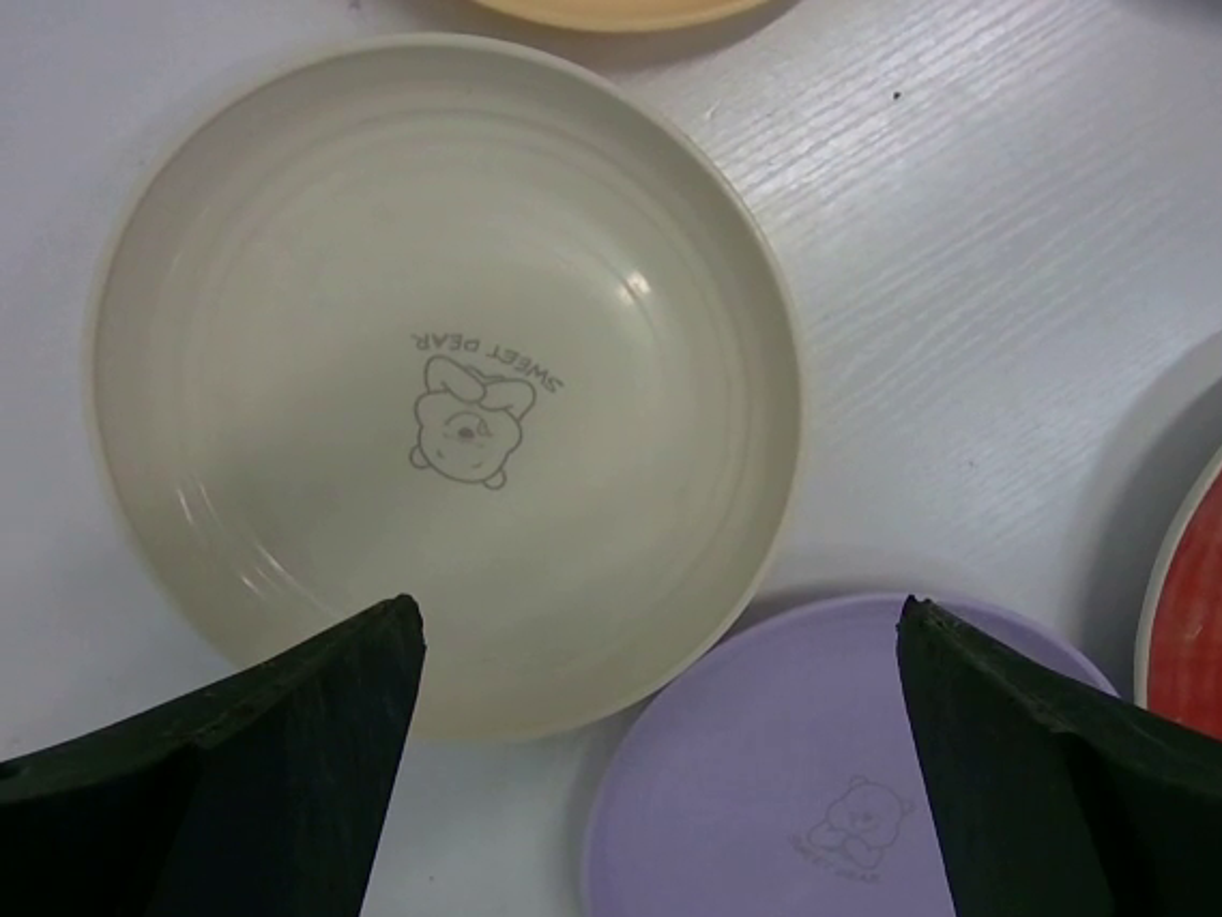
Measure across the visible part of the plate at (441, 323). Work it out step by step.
Real size ~ 19.4 cm
Opposite edges: (114, 247), (782, 515)
Size in pixels = sqrt((782 - 114)**2 + (515 - 247)**2) = 720 px
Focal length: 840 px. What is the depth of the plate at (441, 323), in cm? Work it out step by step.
Distance = focal length * real size / size in pixels = 840 * 19.4 / 720 = 22.6 cm
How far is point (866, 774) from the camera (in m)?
0.303
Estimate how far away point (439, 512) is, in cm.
26.3
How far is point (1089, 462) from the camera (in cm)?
28.1
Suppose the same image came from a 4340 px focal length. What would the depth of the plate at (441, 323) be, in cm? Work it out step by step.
Distance = focal length * real size / size in pixels = 4340 * 19.4 / 720 = 116.9 cm
